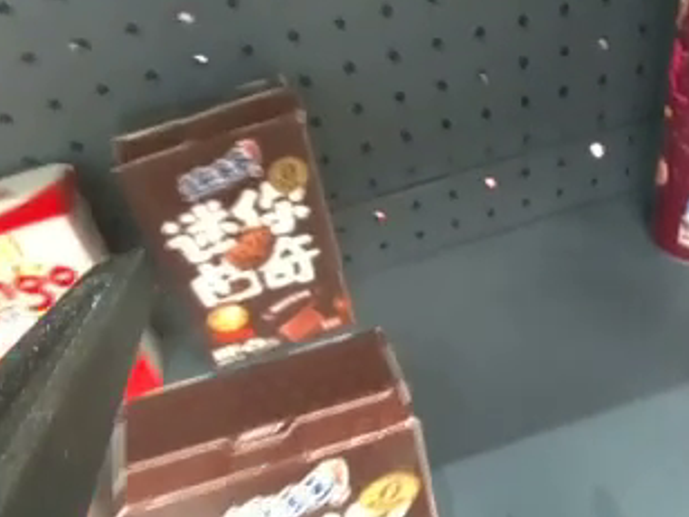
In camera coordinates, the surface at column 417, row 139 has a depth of forty-five centimetres.
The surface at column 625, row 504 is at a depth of thirty-four centimetres.
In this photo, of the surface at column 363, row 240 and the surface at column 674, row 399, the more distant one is the surface at column 363, row 240.
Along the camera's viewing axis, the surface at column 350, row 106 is forty-two centimetres out.
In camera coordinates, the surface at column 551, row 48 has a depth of forty-three centimetres.
